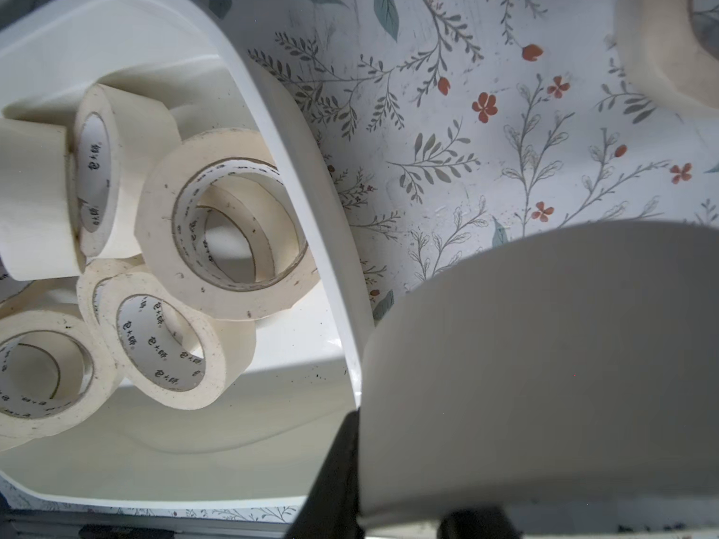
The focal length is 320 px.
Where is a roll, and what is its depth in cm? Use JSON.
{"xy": [125, 129], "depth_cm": 20.6}
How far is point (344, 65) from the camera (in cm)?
22.7
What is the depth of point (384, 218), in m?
0.254
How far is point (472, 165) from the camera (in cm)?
22.8
